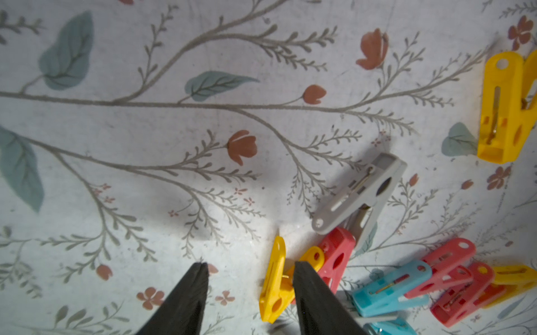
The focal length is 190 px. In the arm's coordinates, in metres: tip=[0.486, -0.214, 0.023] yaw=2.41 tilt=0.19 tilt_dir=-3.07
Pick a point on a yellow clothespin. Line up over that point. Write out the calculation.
Yellow clothespin: pixel (275, 279)
Where the gripper would land: (251, 242)
Gap right in the picture: about 0.012 m
Gap up in the picture: about -0.013 m
Picture right, in the arm's axes = (cos(yaw), sin(yaw)) = (cos(2.41), sin(2.41)) = (-0.744, 0.668)
Picture up, in the arm's axes = (-sin(yaw), cos(yaw)) = (-0.668, -0.744)
Move = gap right * picture right + gap up * picture up = 0.012 * (-0.744, 0.668) + (-0.013) * (-0.668, -0.744) = (0.000, 0.018) m
New position = tip + move = (0.486, -0.214) + (0.000, 0.018) = (0.486, -0.196) m
Distance to move = sqrt(0.000^2 + 0.018^2) = 0.018 m
Lined up before moving (within 0.02 m)? 0.018 < 0.02, so yes
